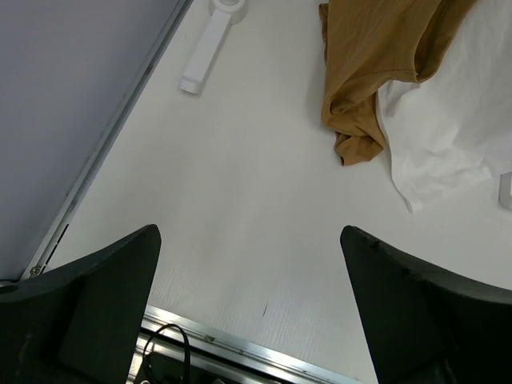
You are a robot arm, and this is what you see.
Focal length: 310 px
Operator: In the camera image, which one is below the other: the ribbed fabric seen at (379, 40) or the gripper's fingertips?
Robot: the gripper's fingertips
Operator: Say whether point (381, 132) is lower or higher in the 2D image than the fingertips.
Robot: higher
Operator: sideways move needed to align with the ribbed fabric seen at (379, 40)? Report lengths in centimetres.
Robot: 13.3 centimetres right
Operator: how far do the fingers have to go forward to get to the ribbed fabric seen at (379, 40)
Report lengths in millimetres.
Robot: 264 millimetres
